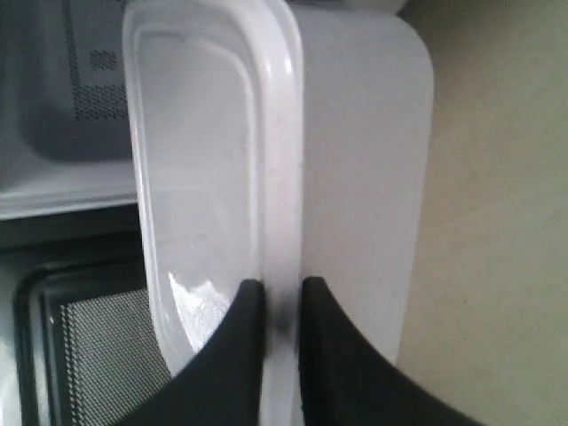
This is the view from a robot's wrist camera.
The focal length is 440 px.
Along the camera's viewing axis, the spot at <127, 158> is 33.6 centimetres out.
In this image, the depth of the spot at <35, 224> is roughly 31.2 centimetres.
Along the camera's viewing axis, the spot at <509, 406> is 19.5 centimetres out.
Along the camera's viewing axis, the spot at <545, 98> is 16.4 centimetres out.
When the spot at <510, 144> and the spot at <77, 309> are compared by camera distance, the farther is the spot at <77, 309>.
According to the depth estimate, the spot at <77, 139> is 33.9 centimetres from the camera.
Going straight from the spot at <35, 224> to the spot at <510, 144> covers 30.1 centimetres.
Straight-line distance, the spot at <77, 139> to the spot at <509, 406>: 32.5 centimetres.
